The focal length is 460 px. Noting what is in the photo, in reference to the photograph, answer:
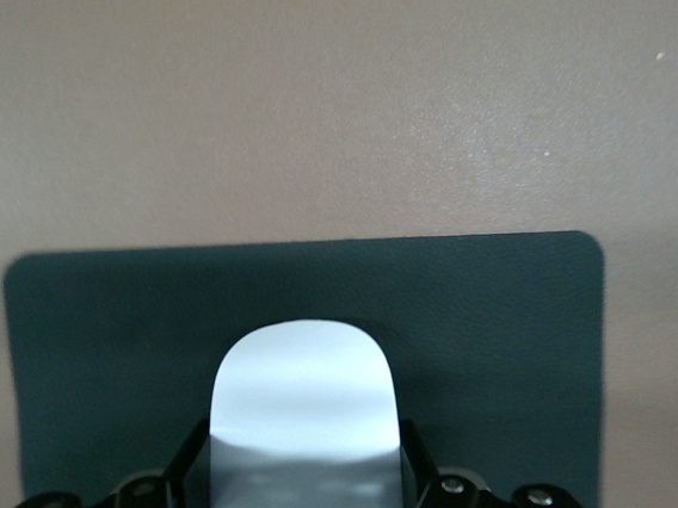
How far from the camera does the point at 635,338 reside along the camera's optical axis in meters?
0.165

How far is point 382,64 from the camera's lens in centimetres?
15.6

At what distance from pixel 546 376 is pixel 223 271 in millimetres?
120

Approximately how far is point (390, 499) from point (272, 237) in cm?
9.2

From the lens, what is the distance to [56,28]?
15.2cm

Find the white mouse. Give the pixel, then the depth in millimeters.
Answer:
[303,385], 150 millimeters

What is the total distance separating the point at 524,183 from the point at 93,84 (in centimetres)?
14.9

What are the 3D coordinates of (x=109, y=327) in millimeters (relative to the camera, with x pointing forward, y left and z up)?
(159, 80, -26)

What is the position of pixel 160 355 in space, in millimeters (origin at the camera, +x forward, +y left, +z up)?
(160, 63, -36)

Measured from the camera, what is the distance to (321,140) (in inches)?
6.19

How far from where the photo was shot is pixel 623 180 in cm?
16.1

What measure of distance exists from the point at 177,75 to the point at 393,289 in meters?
0.102

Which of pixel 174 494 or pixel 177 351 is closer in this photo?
pixel 174 494

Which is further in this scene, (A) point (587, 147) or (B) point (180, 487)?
(A) point (587, 147)

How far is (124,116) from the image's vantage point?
0.155 meters

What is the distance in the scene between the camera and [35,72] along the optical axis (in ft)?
0.503

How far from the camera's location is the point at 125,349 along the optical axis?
6.30 inches
